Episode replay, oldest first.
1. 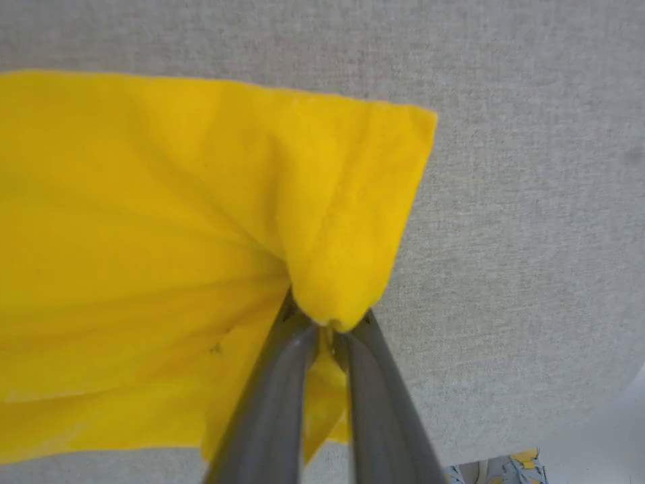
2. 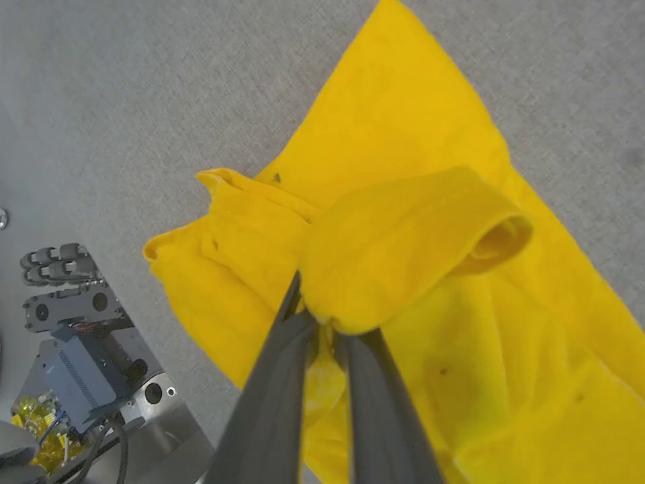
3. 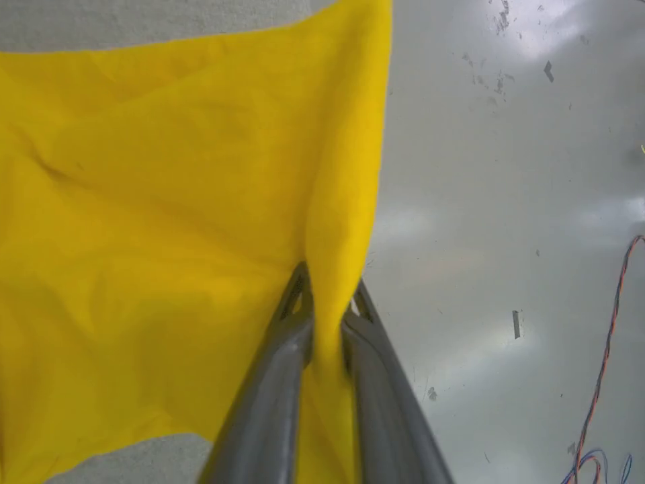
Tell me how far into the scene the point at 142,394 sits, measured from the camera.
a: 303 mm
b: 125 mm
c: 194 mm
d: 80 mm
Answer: b
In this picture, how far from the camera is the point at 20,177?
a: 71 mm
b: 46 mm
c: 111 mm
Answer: c
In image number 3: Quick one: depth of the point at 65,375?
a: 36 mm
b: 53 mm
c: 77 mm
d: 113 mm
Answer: d
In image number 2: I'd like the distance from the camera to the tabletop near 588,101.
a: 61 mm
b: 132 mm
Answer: b
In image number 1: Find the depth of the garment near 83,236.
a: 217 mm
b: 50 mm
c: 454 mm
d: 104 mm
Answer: d
